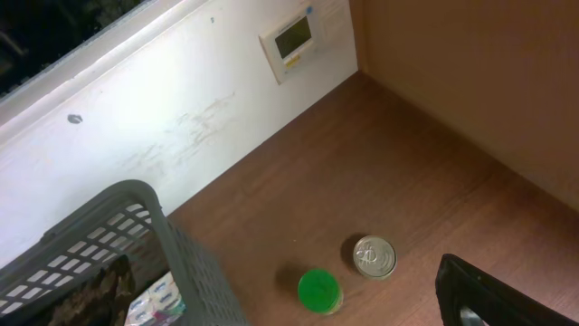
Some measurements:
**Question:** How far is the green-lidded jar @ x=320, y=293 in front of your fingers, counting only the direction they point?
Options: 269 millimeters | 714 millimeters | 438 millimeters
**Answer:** 269 millimeters

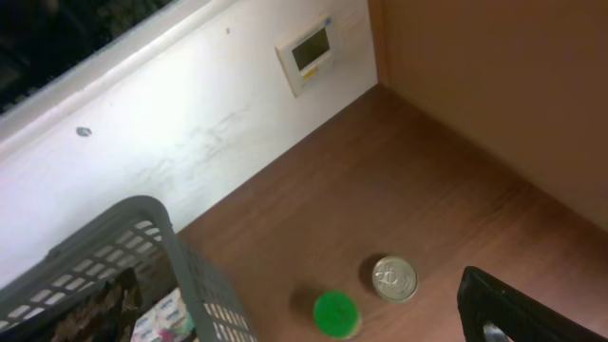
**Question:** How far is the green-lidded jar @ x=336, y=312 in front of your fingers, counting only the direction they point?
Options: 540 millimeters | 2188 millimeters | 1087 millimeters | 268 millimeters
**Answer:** 268 millimeters

